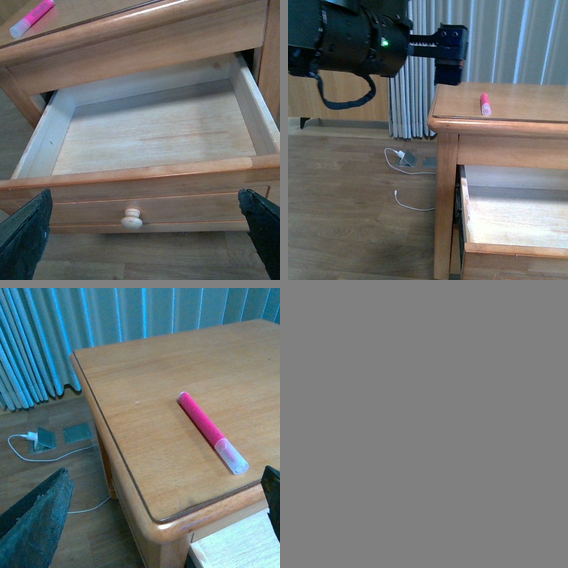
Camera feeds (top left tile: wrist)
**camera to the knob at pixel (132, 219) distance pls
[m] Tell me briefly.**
The camera sees the knob at pixel (132, 219) at a depth of 0.269 m.

